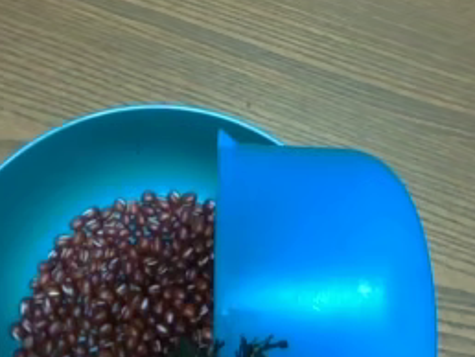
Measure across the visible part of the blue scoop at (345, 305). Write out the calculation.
Actual size: about 4.2 cm
Opposite edges: (216, 303), (435, 307)
Size in the image = sqrt((435 - 216)^2 + (307 - 303)^2) = 219 px
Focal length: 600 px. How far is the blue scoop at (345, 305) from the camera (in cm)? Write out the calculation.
Distance from the camera = focal length * actual size / size in the image = 600 * 4.2 / 219 = 11.5 cm
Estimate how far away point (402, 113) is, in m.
0.36
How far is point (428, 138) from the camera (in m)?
0.36
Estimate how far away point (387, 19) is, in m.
0.38
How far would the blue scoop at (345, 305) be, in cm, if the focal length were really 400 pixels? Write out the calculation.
Distance from the camera = focal length * actual size / size in the image = 400 * 4.2 / 219 = 7.7 cm
